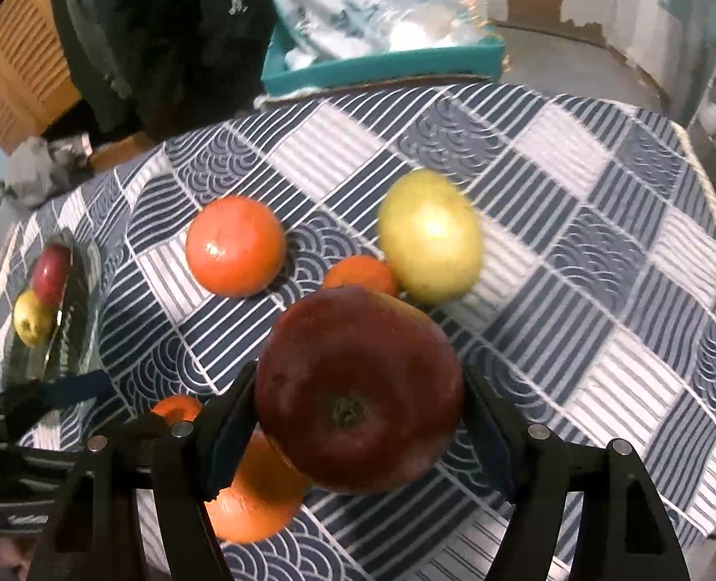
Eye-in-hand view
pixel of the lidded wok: No lidded wok visible.
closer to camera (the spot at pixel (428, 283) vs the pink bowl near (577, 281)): Not in the image.
